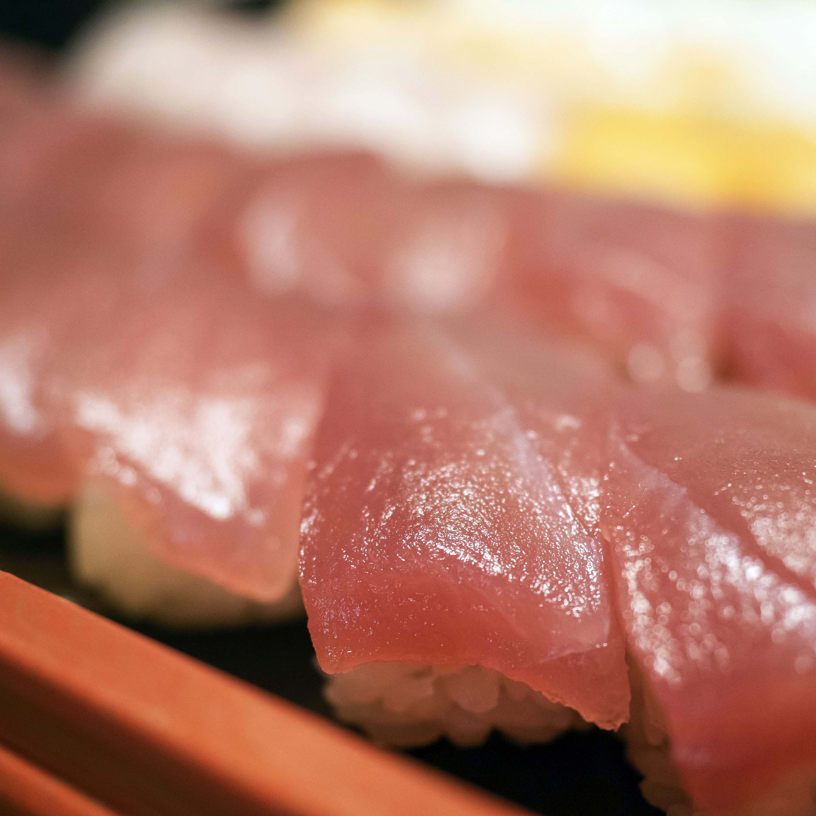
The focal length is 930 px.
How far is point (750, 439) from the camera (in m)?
0.087
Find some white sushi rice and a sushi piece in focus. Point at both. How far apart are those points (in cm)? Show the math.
White sushi rice: at (444, 704), depth: about 9.2 cm
Sushi piece in focus: at (460, 540), depth: about 8.4 cm
Difference in the image plane: about 1.8 cm
Depth difference = 9.2 - 8.4 = 0.8 cm
Distance = sqrt(difference in the image plane^2 + depth difference^2) = sqrt(1.8^2 + 0.8^2) = 2.0 cm
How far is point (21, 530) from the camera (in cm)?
11.4
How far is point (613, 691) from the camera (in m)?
0.081
